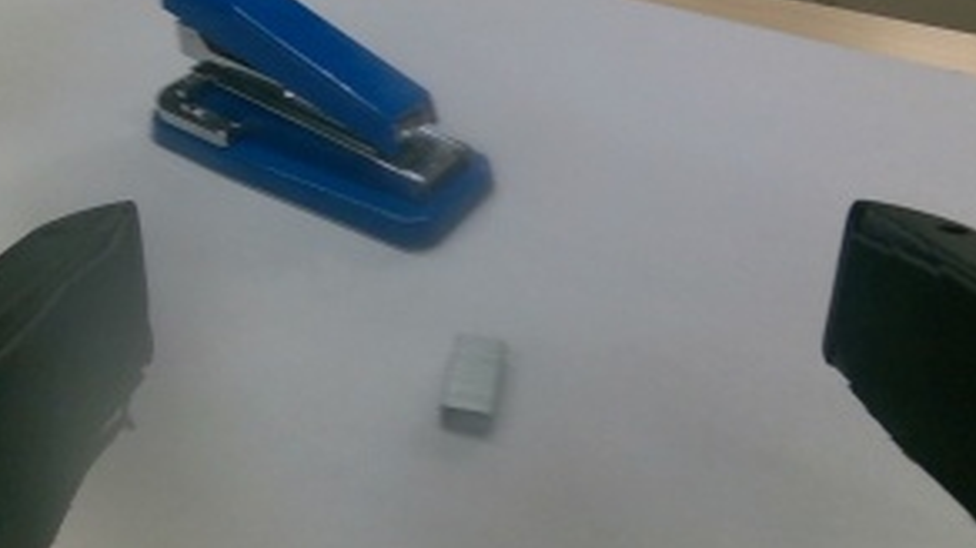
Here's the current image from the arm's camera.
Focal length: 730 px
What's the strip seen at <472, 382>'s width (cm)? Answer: 1.5 centimeters
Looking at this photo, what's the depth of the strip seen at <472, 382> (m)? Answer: About 0.187 meters from the camera.
